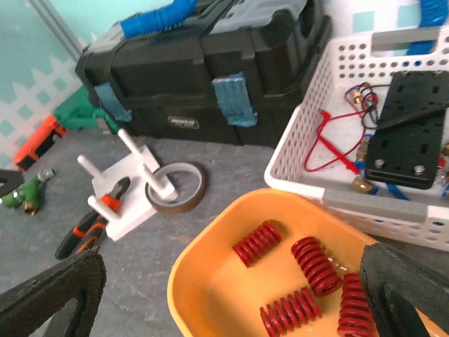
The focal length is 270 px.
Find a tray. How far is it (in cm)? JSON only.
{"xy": [215, 295], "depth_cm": 29.8}
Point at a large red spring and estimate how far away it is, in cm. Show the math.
Pixel: (323, 279)
Opposite edges: (304, 273), (328, 259)
Size in pixels = sqrt((328 - 304)^2 + (273 - 259)^2) = 28 px
Actual size: about 2.7 cm
Depth = focal length * actual size / size in pixels = 270 * 2.7 / 28 = 26.0 cm
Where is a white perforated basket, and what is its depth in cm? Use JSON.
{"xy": [418, 221], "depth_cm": 21.4}
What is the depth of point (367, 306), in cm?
22.5
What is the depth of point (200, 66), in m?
0.339
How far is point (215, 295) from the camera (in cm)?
29.8
